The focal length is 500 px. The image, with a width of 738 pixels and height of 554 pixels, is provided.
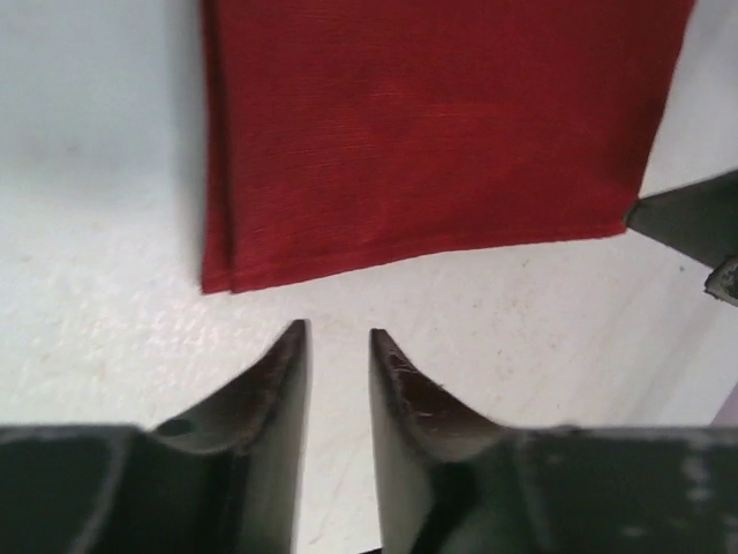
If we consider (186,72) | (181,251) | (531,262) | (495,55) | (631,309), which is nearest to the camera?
(186,72)

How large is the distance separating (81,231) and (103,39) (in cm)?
5.8

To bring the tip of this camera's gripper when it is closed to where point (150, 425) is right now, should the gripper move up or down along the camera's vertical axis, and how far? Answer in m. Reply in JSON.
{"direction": "down", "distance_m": 0.042}

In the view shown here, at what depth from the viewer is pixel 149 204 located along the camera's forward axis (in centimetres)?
16.2

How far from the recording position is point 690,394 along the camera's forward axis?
0.594 m

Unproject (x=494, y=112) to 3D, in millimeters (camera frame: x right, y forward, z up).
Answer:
(56, 228, 75)

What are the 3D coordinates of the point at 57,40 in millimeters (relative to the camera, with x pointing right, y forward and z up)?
(-85, 130, 64)

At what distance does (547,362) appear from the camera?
1.202ft

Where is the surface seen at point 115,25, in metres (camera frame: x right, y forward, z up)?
(-0.072, 0.136, 0.071)

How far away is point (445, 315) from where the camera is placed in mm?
276

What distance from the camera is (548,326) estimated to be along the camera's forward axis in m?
0.344

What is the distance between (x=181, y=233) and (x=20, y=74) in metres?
0.065

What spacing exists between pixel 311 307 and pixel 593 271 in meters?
0.221

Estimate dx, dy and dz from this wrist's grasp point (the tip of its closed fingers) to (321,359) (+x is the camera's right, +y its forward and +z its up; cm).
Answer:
(-1.4, 8.7, -2.1)

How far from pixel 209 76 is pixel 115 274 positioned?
73 millimetres

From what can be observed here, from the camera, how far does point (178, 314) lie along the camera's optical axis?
0.605 ft

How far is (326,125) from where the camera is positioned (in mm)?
182

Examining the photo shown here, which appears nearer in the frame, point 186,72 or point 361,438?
point 186,72

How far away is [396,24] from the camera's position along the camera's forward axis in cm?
18.2

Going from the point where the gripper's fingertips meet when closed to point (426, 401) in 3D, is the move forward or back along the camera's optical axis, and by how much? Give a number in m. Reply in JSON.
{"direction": "back", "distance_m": 0.060}

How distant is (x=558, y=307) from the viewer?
1.122 ft

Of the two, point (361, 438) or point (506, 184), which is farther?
point (361, 438)

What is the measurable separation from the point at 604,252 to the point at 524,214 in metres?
0.109

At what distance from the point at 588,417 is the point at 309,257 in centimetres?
36.1

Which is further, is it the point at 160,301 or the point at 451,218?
the point at 451,218

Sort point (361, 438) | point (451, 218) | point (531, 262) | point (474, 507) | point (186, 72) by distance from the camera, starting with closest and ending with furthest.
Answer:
1. point (474, 507)
2. point (186, 72)
3. point (451, 218)
4. point (361, 438)
5. point (531, 262)

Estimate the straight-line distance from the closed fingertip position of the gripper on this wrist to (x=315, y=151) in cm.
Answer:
7.4
